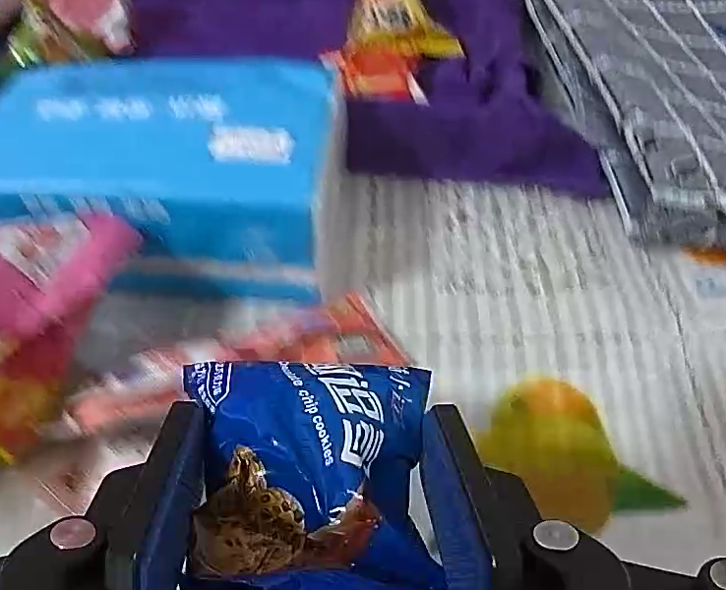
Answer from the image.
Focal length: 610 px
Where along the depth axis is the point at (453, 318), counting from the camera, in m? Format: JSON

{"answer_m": 0.223}

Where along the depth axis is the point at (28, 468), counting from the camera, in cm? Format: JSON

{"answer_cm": 16.9}

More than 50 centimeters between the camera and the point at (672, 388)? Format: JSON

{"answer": false}

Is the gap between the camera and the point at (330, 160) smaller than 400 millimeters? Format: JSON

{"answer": true}

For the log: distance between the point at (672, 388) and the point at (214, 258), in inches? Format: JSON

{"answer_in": 6.8}

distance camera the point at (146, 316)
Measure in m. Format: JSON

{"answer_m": 0.220}

